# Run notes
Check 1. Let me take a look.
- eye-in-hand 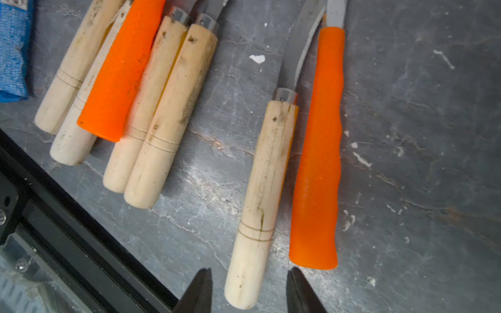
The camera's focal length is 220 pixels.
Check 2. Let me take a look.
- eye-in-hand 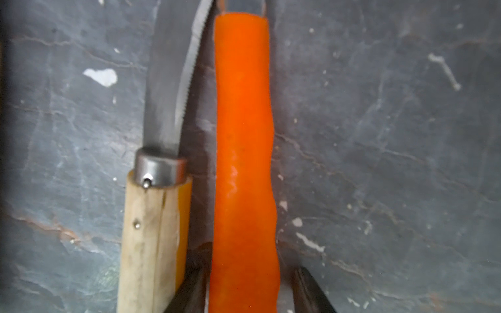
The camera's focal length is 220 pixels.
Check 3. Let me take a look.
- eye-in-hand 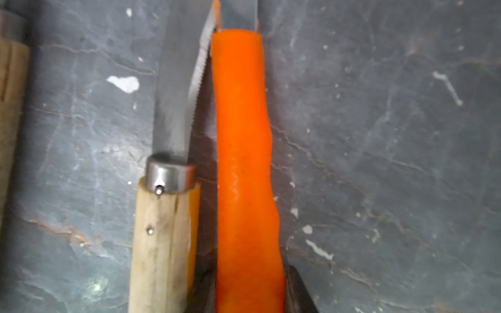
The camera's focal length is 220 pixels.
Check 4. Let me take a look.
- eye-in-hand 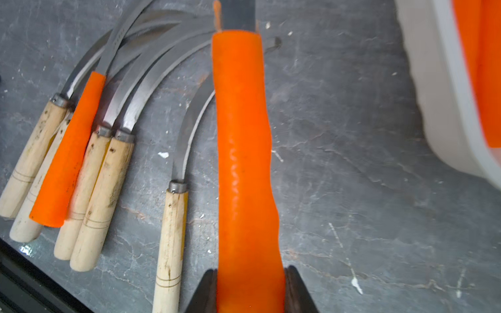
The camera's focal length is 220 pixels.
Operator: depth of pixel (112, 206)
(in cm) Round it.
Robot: around 23 centimetres
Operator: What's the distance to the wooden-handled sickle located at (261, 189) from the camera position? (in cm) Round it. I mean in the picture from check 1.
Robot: around 14 centimetres
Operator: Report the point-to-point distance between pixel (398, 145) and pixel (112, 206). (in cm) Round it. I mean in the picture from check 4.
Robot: around 28 centimetres
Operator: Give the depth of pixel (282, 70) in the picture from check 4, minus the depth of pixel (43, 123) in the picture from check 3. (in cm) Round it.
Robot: 12 centimetres
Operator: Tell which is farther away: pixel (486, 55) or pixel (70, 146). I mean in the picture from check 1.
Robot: pixel (70, 146)
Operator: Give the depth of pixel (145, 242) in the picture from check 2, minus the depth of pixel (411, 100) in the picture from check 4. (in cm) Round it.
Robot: -12 centimetres
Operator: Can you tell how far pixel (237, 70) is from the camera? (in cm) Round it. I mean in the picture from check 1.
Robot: around 17 centimetres
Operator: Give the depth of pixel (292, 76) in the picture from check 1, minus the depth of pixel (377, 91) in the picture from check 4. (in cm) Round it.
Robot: -5 centimetres
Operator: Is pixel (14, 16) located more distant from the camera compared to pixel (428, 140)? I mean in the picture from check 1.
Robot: yes
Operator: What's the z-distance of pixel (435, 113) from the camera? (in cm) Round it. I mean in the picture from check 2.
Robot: around 8 centimetres
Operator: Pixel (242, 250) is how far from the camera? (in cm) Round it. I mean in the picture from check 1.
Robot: around 15 centimetres
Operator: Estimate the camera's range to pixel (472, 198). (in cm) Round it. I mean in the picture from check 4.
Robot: around 19 centimetres
